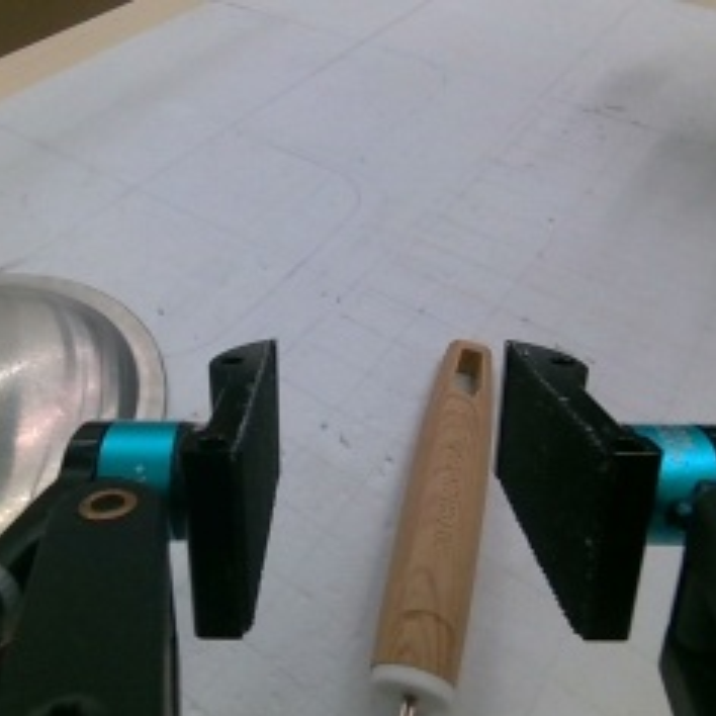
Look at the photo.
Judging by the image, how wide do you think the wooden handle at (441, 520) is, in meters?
0.022 m

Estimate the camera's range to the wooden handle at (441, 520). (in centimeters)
18.3 cm

